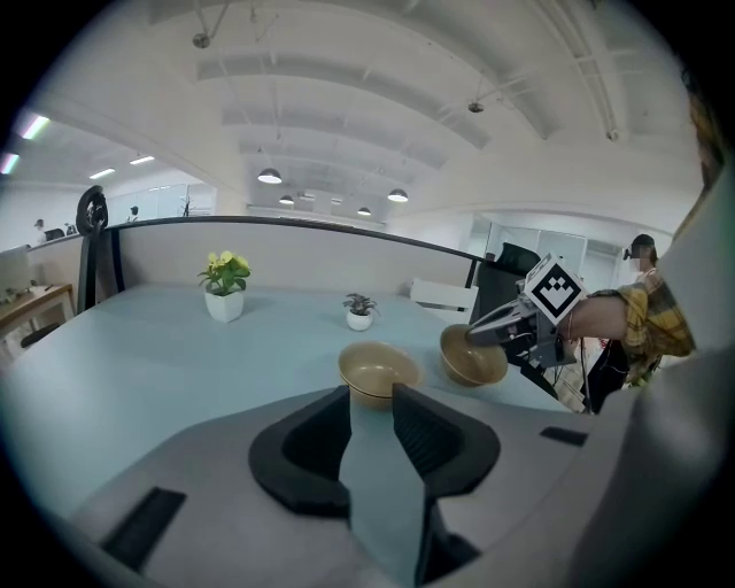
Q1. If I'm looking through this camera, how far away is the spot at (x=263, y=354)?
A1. approximately 0.272 m

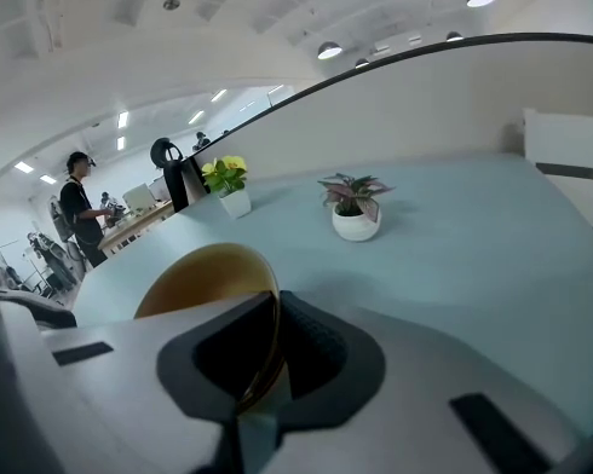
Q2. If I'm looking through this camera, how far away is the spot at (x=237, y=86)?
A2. approximately 2.790 m

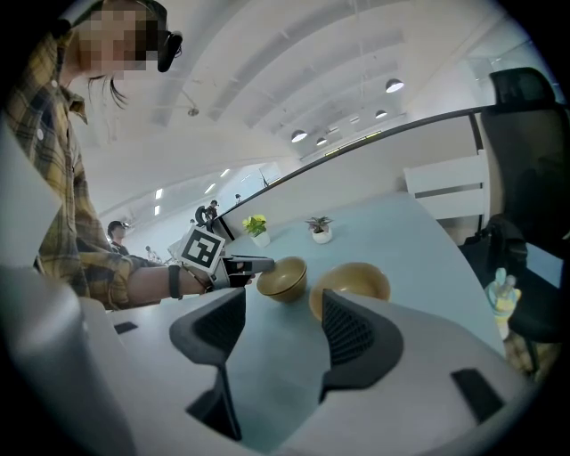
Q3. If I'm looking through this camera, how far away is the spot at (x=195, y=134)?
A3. approximately 2.645 m

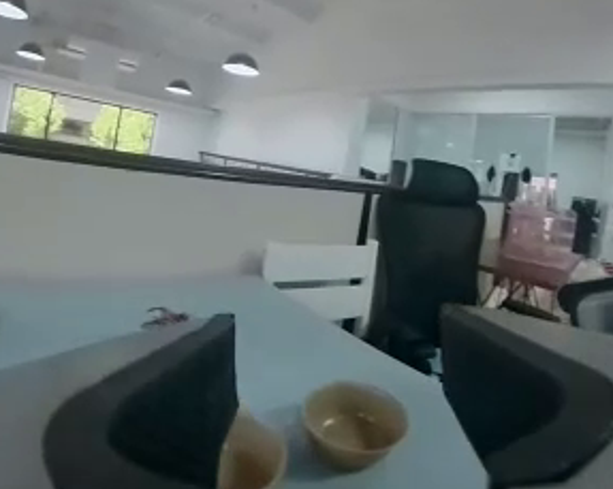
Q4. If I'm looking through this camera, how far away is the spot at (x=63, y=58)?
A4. approximately 4.171 m

